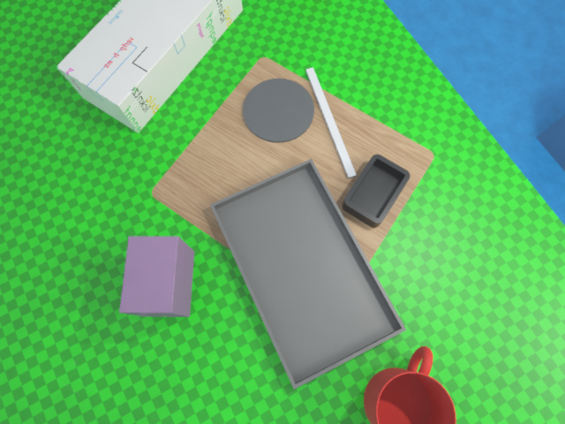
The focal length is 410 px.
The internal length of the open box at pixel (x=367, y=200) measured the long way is 2.6 inches.
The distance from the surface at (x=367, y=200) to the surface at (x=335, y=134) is 3.8 inches.
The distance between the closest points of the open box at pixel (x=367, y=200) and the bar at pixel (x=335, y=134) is 0.2 inches.
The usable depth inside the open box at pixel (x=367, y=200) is 0.6 inches.
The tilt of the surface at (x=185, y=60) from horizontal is 90 degrees.
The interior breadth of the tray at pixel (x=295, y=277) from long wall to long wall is 5.2 inches.
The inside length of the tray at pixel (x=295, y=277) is 8.8 inches.
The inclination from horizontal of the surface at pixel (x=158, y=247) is 0 degrees.
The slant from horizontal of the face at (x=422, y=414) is 0 degrees.
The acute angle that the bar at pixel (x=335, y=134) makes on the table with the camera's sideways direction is 72 degrees.
